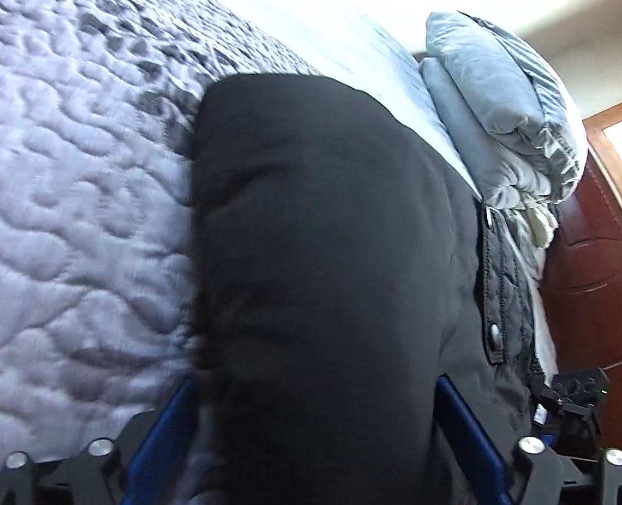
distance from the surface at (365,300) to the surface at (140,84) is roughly 17.8 centimetres
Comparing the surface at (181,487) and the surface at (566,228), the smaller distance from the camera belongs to the surface at (181,487).
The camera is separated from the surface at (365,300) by 10.2 centimetres.
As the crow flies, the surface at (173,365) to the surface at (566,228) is 162.0 centimetres.
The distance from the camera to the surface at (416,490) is 8.5 centimetres.
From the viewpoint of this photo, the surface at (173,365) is 11.3 centimetres away.
